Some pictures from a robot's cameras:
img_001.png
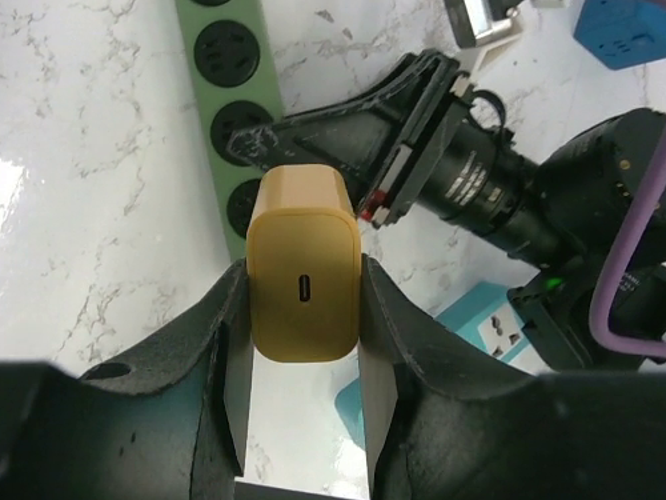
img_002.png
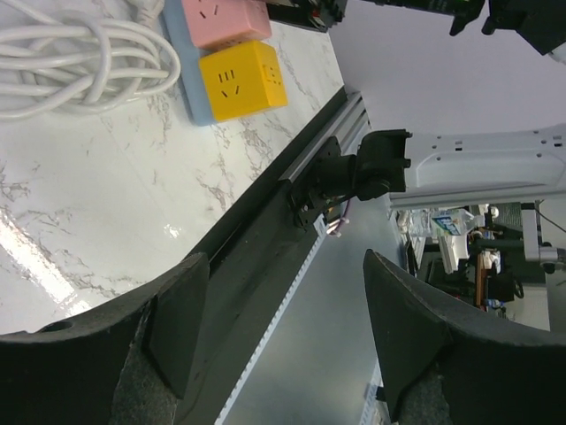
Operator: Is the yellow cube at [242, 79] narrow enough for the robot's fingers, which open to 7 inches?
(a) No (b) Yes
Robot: b
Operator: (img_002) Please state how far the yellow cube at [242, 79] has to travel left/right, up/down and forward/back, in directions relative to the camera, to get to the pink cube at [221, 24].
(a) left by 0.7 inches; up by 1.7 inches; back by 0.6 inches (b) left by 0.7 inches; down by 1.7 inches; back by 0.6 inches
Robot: a
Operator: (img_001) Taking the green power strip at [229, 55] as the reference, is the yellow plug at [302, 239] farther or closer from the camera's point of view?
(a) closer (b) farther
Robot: a
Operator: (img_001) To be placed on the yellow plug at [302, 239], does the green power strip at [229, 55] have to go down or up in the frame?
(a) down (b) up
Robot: a
